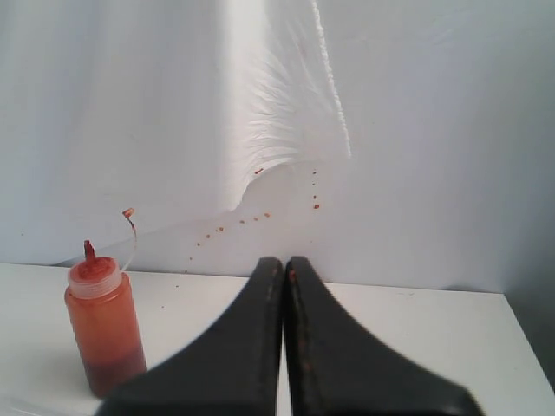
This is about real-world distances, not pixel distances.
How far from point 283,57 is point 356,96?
0.379ft

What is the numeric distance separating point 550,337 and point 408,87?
48.6 centimetres

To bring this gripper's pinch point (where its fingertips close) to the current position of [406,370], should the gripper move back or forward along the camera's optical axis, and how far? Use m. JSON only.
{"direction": "back", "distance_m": 0.057}

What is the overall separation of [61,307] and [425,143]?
603 millimetres

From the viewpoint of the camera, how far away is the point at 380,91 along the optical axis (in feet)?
1.854

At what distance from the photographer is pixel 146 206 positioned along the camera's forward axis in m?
0.693

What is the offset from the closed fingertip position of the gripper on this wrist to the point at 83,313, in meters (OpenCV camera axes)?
(-0.213, 0.100, 0.352)

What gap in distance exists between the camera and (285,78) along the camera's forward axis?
0.541m

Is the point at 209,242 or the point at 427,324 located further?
the point at 209,242

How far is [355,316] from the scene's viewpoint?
2.125ft

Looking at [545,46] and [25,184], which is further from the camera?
[25,184]

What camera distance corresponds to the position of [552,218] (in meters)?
0.613

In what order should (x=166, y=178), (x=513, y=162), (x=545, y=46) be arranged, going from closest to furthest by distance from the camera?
(x=545, y=46) < (x=513, y=162) < (x=166, y=178)

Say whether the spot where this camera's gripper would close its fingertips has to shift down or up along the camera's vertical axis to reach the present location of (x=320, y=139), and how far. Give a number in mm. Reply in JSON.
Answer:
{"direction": "up", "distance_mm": 105}

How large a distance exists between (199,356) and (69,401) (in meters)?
0.561

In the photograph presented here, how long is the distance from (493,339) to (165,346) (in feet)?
1.509

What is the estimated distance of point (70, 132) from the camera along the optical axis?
2.144 ft

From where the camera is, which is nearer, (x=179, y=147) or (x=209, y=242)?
(x=179, y=147)

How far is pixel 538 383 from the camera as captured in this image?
21.13 inches

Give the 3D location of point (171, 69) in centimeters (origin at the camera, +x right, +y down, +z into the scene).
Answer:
(-13.8, -16.0, 56.4)

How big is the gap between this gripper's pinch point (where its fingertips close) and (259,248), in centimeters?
59.4

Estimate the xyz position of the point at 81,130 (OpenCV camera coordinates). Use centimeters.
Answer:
(-29.3, -9.2, 64.8)

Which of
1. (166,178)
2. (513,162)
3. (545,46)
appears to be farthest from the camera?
(166,178)

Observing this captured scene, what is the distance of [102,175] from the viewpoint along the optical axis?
682 millimetres

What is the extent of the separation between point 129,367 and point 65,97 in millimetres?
387

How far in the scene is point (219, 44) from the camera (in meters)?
0.517

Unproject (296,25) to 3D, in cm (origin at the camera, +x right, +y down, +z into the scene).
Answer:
(2.3, -19.6, 50.8)
